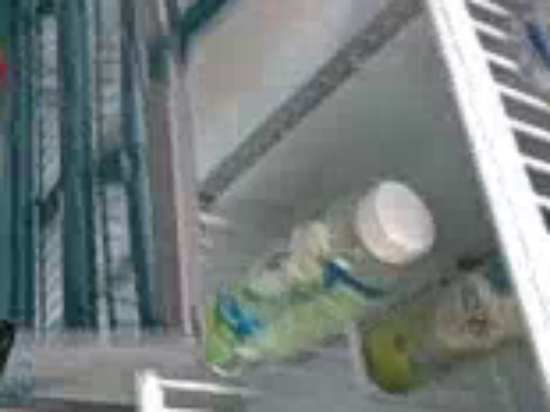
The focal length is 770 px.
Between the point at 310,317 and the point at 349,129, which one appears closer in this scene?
the point at 310,317

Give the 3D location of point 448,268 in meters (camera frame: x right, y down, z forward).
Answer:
(0.133, 0.046, 0.597)

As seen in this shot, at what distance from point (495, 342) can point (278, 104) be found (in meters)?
0.207

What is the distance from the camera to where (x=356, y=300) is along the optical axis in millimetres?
419

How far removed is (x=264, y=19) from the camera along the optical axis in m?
0.403

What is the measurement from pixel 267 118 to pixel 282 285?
0.106 meters

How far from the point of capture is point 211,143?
495 millimetres

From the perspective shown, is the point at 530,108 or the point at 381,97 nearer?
the point at 530,108

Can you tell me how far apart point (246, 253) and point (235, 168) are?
76 mm

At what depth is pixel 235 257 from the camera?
1.835 feet

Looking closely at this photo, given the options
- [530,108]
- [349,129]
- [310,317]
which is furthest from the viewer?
[349,129]

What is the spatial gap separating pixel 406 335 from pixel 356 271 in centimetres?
16.2

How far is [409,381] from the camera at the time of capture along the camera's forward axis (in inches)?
21.88

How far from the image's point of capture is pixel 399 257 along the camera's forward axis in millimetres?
390

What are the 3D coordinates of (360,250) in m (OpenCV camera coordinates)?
(0.043, 0.022, 0.393)

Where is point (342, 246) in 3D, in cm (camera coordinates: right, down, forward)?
(3.5, 2.0, 39.8)

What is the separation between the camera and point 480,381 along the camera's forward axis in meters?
0.646

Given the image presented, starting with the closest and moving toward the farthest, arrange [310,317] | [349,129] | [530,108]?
[530,108] → [310,317] → [349,129]

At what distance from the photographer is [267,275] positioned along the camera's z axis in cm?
43.9

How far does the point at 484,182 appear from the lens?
0.270 metres

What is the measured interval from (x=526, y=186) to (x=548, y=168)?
0.031m
